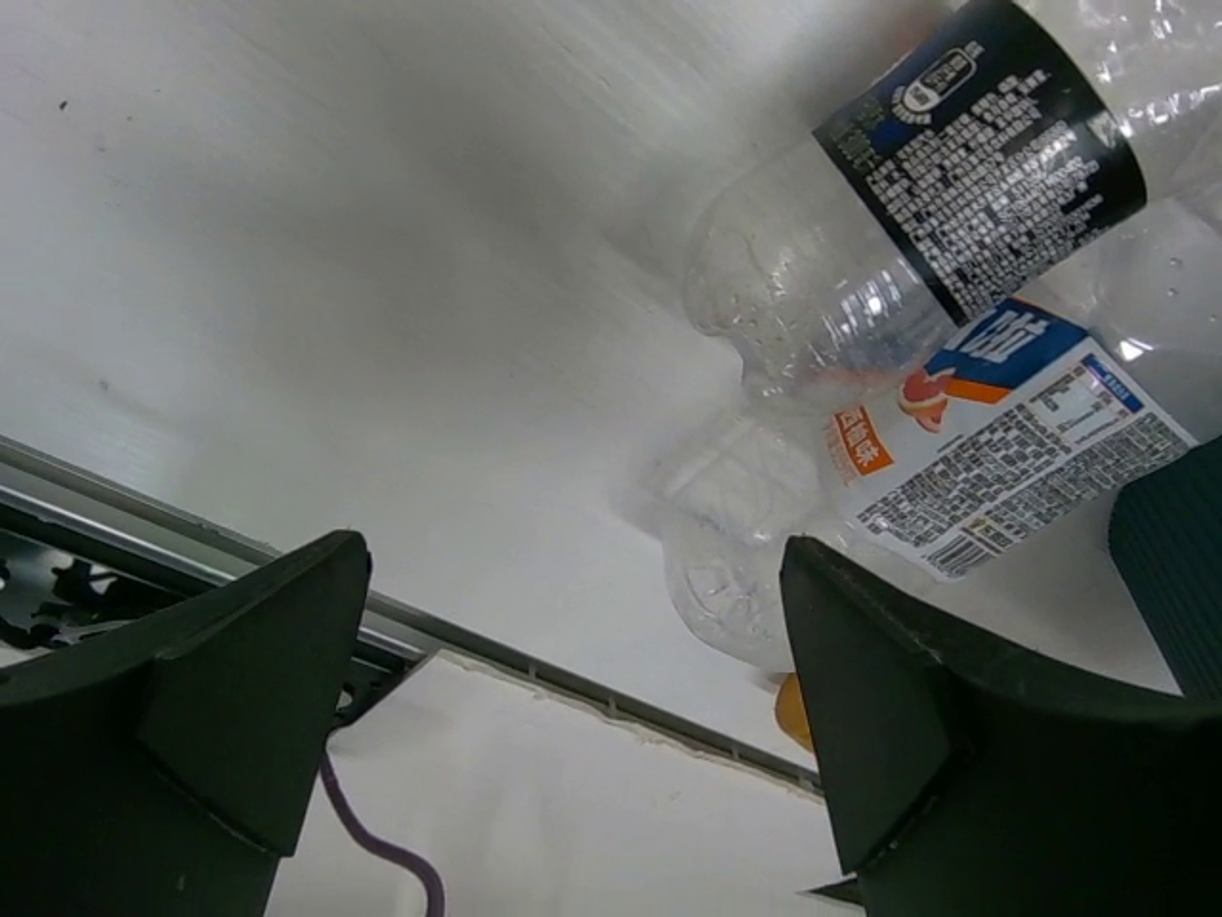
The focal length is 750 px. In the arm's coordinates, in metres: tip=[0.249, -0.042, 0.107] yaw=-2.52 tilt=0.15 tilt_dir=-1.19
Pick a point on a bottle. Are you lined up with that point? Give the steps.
Bottle: at (1033, 125)
Where the gripper would land: (569, 298)
Error right in the image ≈ 0.089 m
Error up in the image ≈ 0.067 m
Image right, in the arm's axes = (cos(yaw), sin(yaw)) = (cos(-2.52), sin(-2.52)) = (-0.813, -0.582)
Image up, in the arm's axes = (-sin(yaw), cos(yaw)) = (0.582, -0.813)
Move = error right * image right + error up * image up = 0.089 * (-0.813, -0.582) + 0.067 * (0.582, -0.813) = (-0.033, -0.106) m
Goal = tip + move = (0.249, -0.042) + (-0.033, -0.106) = (0.216, -0.148) m
Distance to move = sqrt((-0.033)^2 + (-0.106)^2) = 0.111 m
Lined up (within 0.02 m)? 0.111 >= 0.02, so no
